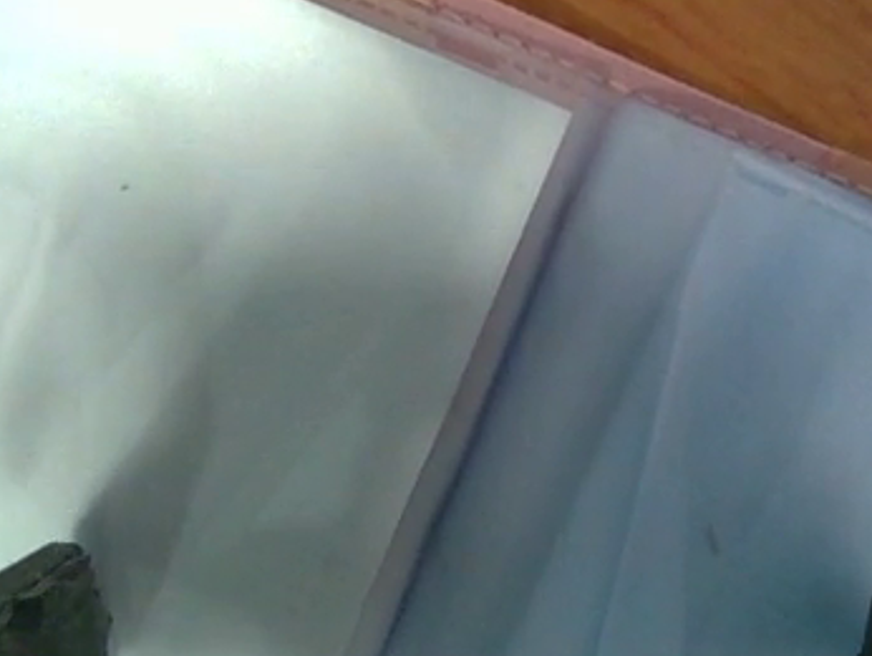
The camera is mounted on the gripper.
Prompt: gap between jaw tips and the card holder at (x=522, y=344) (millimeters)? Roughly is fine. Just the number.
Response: 25

